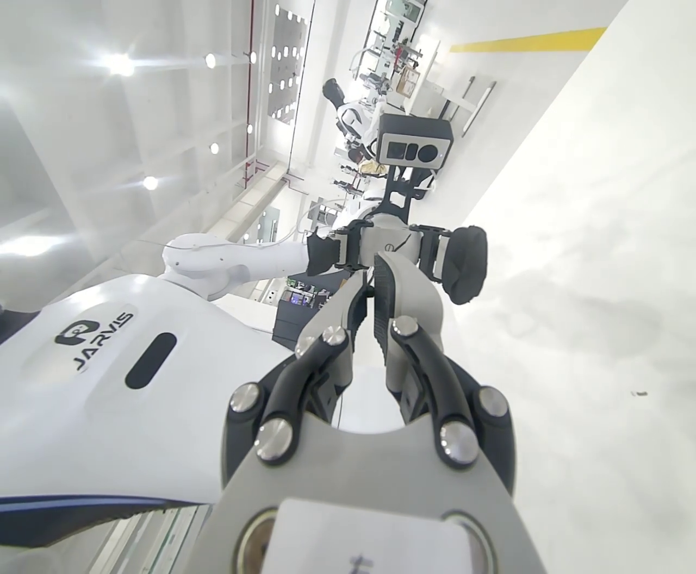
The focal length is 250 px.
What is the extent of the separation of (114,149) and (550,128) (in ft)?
18.15

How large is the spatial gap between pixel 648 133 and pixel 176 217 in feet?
21.30

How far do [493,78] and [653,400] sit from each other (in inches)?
116.18

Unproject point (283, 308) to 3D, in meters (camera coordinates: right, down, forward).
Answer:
(-1.742, 0.808, 4.902)

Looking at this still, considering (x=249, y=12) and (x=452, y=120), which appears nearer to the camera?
(x=452, y=120)

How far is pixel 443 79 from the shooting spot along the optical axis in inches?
147.37

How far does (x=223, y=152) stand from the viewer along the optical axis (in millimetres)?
5660

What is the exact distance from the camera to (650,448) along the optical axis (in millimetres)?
212

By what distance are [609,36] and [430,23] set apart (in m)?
6.68

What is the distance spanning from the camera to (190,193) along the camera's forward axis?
5162 millimetres

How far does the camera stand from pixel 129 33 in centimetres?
333.7

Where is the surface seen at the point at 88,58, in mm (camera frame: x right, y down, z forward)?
(-3573, -2682, 3044)

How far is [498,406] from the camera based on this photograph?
0.07 metres

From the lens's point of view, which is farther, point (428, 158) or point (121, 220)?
point (121, 220)

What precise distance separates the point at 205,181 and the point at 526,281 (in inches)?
264.15

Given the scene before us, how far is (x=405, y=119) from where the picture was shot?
0.694 ft

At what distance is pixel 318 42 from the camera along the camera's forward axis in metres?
5.69

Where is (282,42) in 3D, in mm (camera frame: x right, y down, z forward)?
(-2060, -5393, 5772)

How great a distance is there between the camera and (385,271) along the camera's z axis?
116 millimetres

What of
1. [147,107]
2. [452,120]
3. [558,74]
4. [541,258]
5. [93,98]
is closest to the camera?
[541,258]

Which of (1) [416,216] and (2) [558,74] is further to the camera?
(1) [416,216]

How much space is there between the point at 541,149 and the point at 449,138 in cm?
37.4

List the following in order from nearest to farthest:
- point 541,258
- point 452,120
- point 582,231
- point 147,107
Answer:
point 582,231 → point 541,258 → point 452,120 → point 147,107
